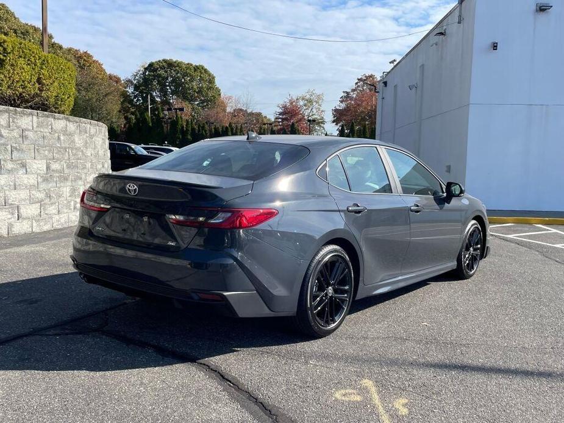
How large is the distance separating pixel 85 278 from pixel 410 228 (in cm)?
287

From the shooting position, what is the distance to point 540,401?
303cm

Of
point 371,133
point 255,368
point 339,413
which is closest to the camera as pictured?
point 339,413

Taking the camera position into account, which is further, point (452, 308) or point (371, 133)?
point (371, 133)

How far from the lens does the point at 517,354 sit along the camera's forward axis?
3.76 meters

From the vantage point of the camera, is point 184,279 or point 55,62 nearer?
point 184,279

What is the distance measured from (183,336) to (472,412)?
206 centimetres

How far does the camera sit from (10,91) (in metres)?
8.42

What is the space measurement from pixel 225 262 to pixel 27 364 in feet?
4.63

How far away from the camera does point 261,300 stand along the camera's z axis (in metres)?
3.41

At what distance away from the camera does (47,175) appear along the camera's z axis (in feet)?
27.5

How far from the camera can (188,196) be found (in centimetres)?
335

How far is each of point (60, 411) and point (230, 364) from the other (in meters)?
1.08

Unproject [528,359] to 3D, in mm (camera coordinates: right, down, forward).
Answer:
(1768, 1063, 3660)

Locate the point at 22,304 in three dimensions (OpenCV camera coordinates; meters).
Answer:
(-2.25, 0.81, 4.44)

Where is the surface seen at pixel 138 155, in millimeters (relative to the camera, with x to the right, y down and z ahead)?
(-6081, -2383, 21609)

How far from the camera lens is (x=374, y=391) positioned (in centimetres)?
308

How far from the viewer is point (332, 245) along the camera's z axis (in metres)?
3.89

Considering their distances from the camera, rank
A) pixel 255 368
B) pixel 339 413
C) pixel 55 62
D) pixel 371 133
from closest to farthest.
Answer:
pixel 339 413 < pixel 255 368 < pixel 55 62 < pixel 371 133

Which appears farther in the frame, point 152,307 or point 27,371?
point 152,307

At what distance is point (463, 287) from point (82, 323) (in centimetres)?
396

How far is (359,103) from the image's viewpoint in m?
61.9

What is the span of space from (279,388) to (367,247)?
1601 millimetres
